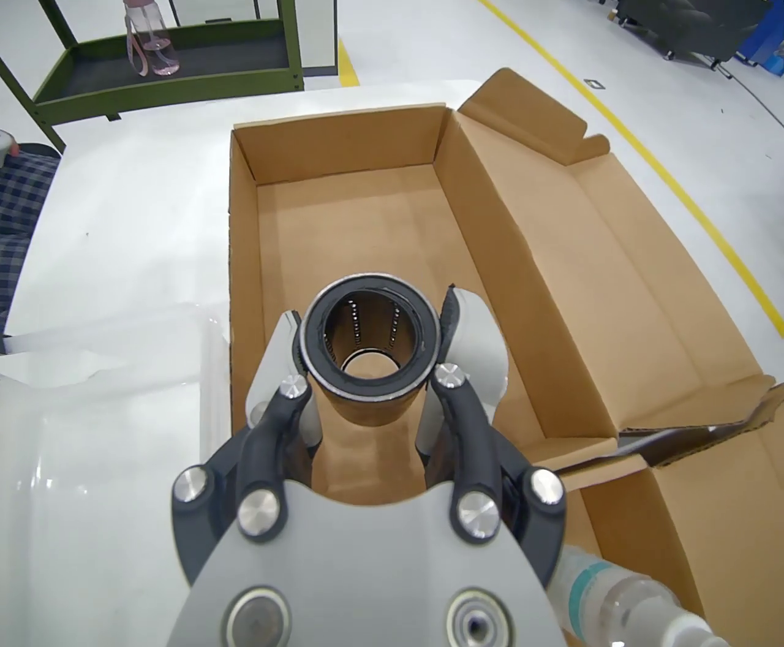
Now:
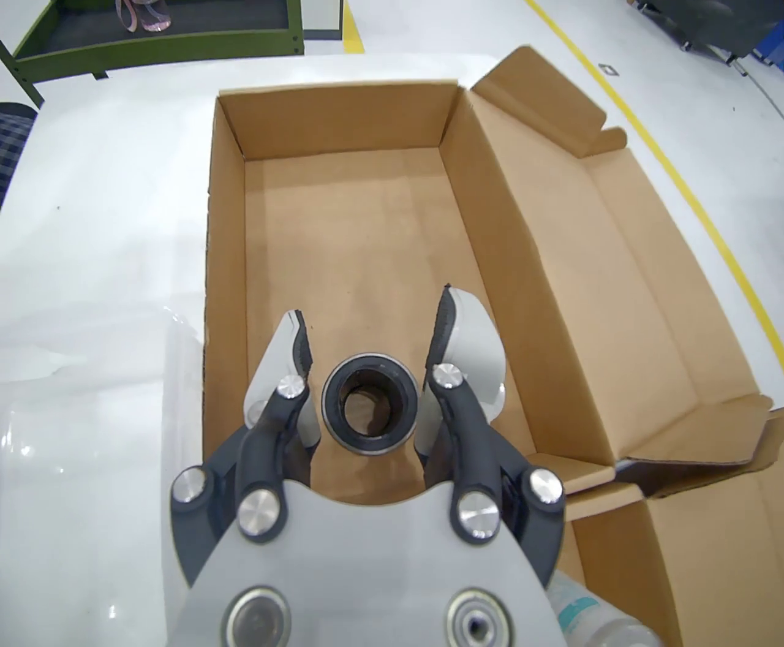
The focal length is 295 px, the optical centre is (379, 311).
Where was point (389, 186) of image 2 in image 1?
[389, 201]
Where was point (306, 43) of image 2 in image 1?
[305, 79]
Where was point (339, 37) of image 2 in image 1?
[335, 72]
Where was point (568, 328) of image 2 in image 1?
[561, 312]
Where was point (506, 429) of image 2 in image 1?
[511, 418]
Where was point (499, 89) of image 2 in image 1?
[483, 108]
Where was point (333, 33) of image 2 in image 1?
[329, 69]
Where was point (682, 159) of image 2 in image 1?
[673, 163]
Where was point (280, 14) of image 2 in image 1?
[280, 54]
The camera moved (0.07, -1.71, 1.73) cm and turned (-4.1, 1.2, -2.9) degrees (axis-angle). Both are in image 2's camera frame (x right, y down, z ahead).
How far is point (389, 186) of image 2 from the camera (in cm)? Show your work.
Match in image 1: (389, 201)
Lens distortion: small
Without the rotation = (389, 201) rotated by (4.1, -1.2, 2.9) degrees = (389, 177)
Shift in y = 177 − 186 = -9 px, too small to triangulate
Estimated depth ≈ 28.8 cm
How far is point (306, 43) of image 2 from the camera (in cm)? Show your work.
Match in image 1: (305, 79)
Lens distortion: too large to triangulate
Estimated depth ≈ 137.0 cm
